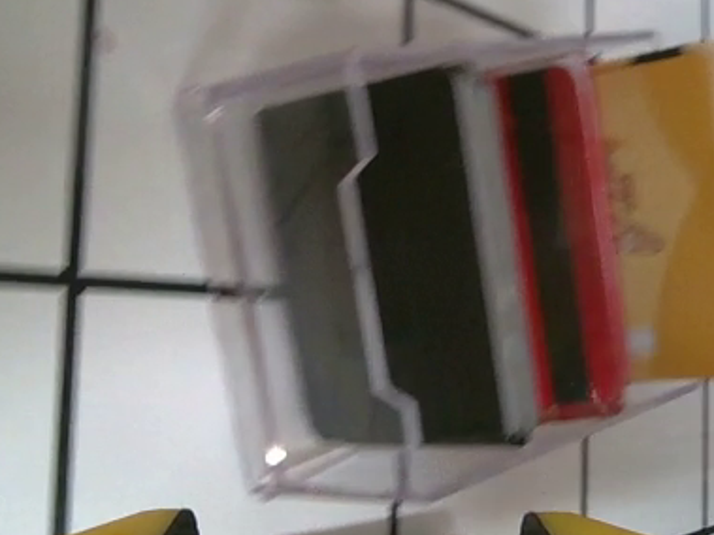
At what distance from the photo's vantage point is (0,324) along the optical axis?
15.5 cm

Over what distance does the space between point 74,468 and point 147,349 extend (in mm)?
31

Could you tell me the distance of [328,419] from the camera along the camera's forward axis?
0.192 metres

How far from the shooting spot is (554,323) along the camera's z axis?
0.622 feet

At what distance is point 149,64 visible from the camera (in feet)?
0.584

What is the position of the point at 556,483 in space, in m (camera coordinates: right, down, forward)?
(0.074, 0.080, 0.275)

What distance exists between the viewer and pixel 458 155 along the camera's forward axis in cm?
16.5

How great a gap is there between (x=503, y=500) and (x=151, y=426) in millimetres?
135

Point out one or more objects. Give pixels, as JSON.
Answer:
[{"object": "clear rack", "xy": [315, 439]}]

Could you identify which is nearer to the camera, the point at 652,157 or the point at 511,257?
the point at 511,257

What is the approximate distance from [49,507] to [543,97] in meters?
0.149

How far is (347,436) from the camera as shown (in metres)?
0.190

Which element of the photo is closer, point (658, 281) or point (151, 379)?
point (151, 379)

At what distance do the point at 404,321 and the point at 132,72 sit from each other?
0.284ft

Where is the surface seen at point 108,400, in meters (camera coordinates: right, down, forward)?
(-0.057, 0.030, 0.168)

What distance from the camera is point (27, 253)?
0.520 feet

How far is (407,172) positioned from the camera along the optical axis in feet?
0.553
